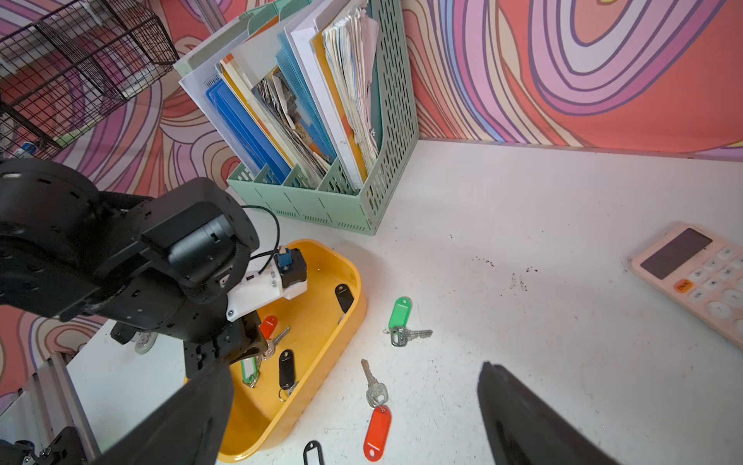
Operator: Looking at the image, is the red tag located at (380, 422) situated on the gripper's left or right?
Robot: right
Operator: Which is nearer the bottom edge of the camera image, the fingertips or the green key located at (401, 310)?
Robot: the fingertips
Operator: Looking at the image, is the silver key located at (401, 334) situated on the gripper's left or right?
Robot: right
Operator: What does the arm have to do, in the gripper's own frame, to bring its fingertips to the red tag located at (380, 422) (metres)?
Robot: right 0.023 m, down 0.224 m and forward 0.112 m
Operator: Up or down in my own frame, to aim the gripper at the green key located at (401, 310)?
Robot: down
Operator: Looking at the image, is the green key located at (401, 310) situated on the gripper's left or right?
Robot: right
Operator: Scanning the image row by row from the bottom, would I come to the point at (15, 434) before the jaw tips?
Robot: yes
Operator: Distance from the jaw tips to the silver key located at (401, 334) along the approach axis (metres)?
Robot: about 0.188 m
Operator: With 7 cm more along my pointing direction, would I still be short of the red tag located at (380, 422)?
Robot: yes
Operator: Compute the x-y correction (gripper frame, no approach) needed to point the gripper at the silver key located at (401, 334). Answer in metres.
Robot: right 0.053 m and down 0.178 m
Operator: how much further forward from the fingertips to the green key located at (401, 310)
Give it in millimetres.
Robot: about 214 mm
